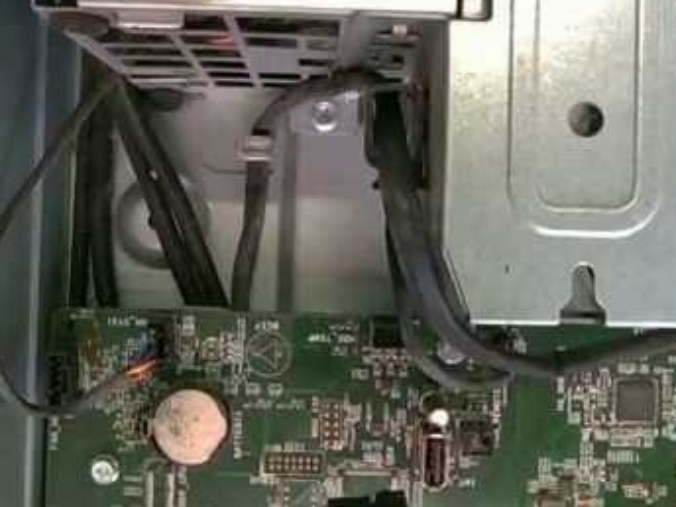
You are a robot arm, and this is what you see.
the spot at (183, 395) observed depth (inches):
8.3
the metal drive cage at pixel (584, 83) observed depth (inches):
5.3
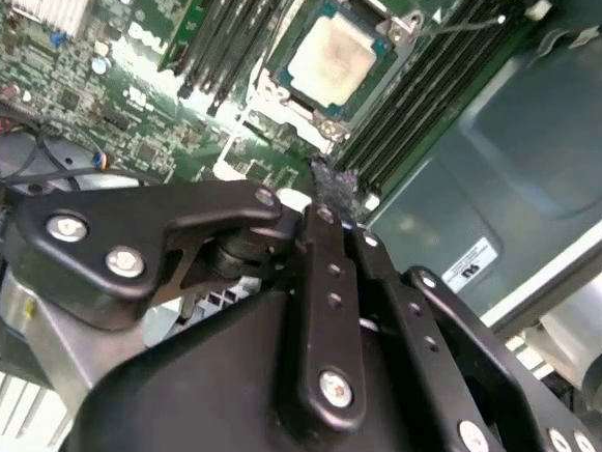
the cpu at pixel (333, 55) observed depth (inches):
9.6
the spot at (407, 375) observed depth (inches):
3.1
